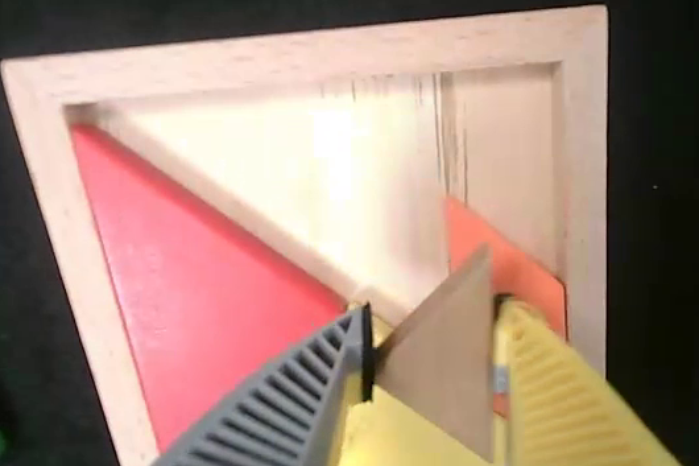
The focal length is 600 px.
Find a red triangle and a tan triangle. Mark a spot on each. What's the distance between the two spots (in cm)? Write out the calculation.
Red triangle: pixel (212, 304), depth ~ 13.4 cm
Tan triangle: pixel (435, 357), depth ~ 12.3 cm
Gap in the image plane ~ 5.0 cm
Depth gap = 13.4 - 12.3 = 1.1 cm
Distance = sqrt(gap in the image plane**2 + depth gap**2) = sqrt(5.0**2 + 1.1**2) = 5.1 cm
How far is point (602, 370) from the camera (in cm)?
15.3
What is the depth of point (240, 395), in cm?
9.8
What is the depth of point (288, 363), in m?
0.107
